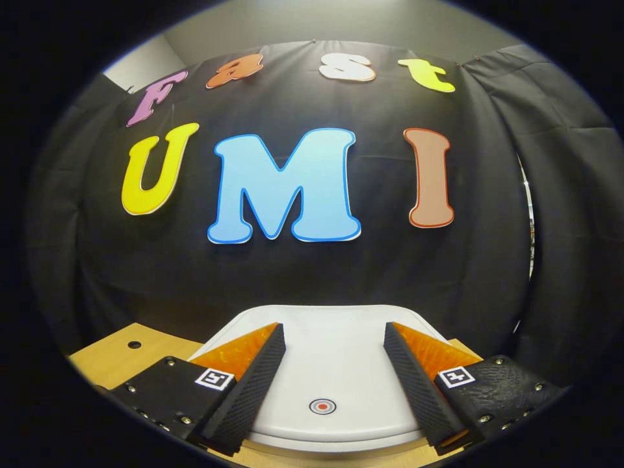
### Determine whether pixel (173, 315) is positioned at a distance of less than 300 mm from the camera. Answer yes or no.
No.

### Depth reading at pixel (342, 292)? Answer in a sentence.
It's about 446 mm away.

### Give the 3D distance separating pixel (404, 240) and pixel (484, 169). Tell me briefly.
371 mm or so.

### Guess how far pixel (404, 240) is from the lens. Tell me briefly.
Looks like 445 mm.

